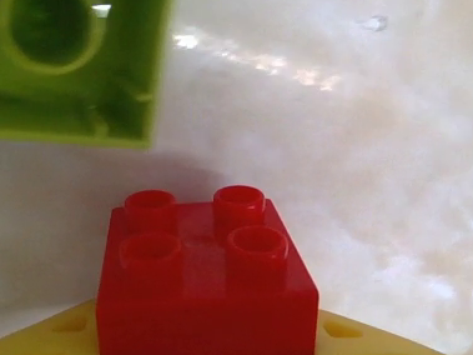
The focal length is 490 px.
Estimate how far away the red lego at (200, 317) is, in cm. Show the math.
Physical size ≈ 3.0 cm
Endpoints: (97, 317), (316, 317)
Apparent size = 316 - 97 = 219 px
Distance = focal length · physical size / apparent size = 490 · 3.0 / 219 = 6.7 cm
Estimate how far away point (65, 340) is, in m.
0.076
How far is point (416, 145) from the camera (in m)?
0.126
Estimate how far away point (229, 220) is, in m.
0.084
